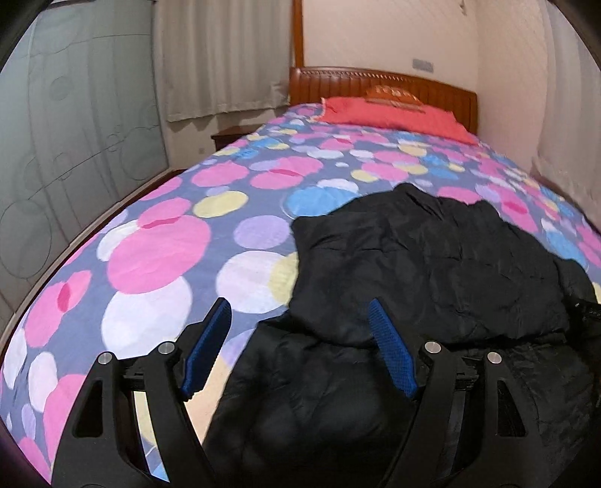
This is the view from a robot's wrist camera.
deeper of the spot at pixel (424, 93) and the spot at pixel (160, 187)	spot at pixel (424, 93)
true distance the spot at pixel (394, 128) to the spot at pixel (160, 187) (cm)	110.4
the spot at pixel (394, 128) camera distance (cm)	103.5
the spot at pixel (223, 358) distance from viewpoint (cm)	16.6
the spot at pixel (215, 216) depth from viewpoint (cm)	34.6
the spot at pixel (475, 216) depth value (cm)	29.0
